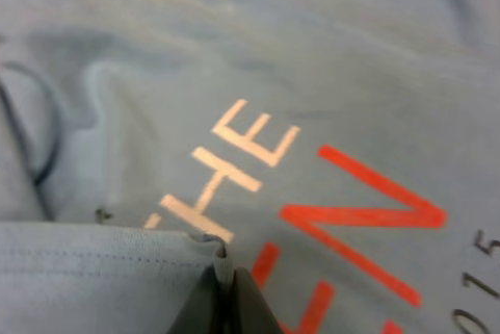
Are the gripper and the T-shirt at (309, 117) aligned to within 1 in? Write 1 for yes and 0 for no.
0
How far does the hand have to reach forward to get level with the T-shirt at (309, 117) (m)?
0.077 m more.
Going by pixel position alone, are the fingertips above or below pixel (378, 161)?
In the image, the fingertips are below pixel (378, 161).
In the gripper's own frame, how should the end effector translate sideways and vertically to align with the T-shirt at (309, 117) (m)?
It's 0.038 m to the right and 0.026 m up.
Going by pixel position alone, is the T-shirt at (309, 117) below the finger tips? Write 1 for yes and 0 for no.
0.
